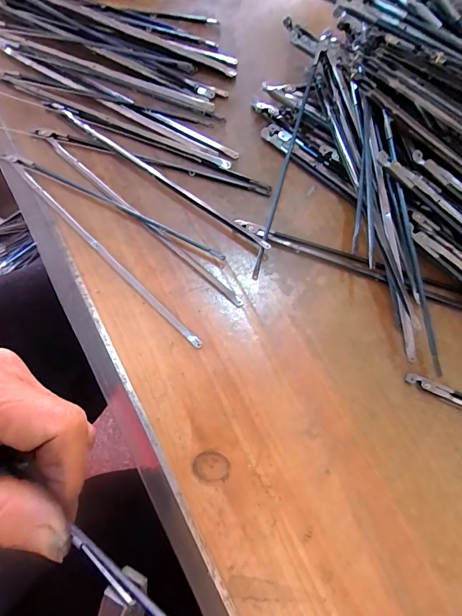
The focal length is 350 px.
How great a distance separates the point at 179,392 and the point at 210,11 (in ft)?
0.959

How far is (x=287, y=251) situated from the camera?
22.9 centimetres

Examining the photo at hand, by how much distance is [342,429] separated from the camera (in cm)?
20.3

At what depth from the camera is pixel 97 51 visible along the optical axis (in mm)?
253

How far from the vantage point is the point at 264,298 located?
222 millimetres

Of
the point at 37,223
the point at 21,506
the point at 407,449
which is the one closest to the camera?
the point at 21,506

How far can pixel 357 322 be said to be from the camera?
0.712ft

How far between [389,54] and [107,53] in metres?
0.193

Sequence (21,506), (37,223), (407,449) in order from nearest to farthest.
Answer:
(21,506)
(407,449)
(37,223)

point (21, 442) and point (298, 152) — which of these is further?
point (298, 152)

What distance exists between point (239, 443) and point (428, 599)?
0.127 metres

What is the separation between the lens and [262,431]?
20.2 cm

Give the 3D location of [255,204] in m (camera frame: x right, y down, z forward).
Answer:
(0.017, -0.070, 0.235)

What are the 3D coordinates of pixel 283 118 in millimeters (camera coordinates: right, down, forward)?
(37, -132, 243)

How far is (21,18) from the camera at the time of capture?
0.255 m

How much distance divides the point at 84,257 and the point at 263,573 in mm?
212

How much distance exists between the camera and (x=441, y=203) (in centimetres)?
20.8

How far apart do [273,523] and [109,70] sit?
0.316 meters

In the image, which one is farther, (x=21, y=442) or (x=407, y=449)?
(x=407, y=449)

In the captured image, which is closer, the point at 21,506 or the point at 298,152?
the point at 21,506

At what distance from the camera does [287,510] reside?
0.194 metres

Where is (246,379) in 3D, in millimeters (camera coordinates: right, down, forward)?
(9, 43, 210)

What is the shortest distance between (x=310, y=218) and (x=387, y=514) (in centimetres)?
18.3
